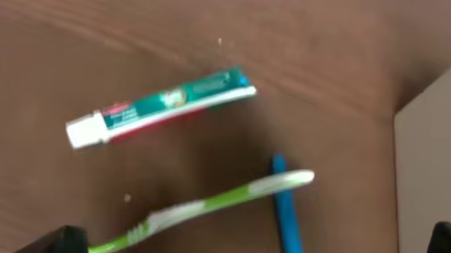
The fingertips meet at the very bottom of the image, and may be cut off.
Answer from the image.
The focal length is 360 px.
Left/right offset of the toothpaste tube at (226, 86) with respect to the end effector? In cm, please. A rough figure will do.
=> left 2
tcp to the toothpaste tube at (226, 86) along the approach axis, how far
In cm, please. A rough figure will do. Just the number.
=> 20
